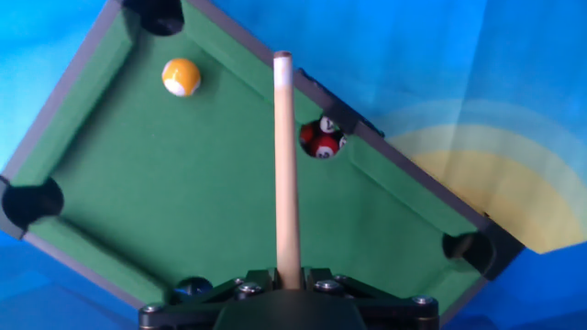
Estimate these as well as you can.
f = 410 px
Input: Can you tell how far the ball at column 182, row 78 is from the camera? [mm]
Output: 283 millimetres.
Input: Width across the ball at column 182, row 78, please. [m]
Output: 0.025 metres.
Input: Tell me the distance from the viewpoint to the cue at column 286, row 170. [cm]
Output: 17.7 centimetres.
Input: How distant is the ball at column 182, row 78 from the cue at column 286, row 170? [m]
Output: 0.143 metres.
